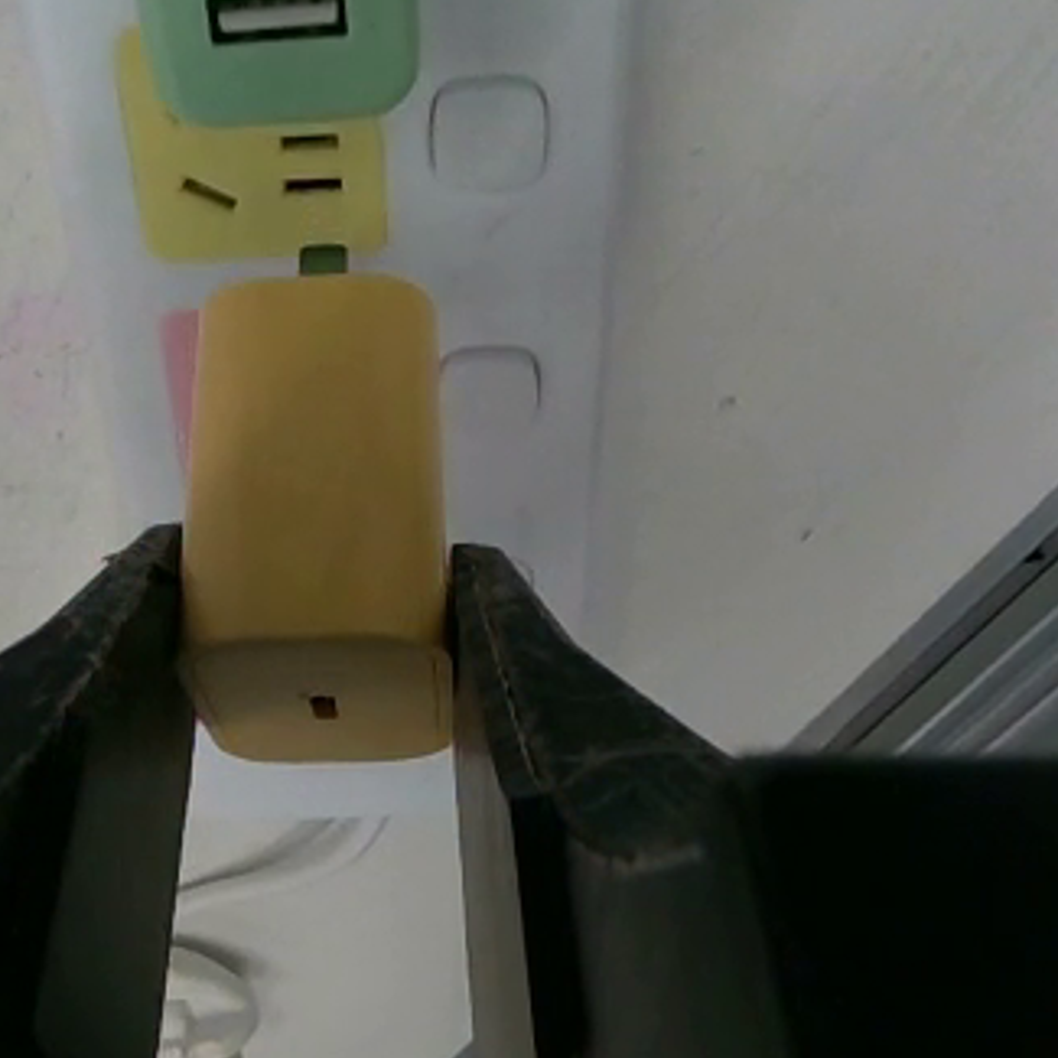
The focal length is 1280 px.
Rotating the image by a half turn, which half holds the yellow plug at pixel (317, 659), right or left?
right

Is it true that the yellow plug is anywhere but the left half of the image?
no

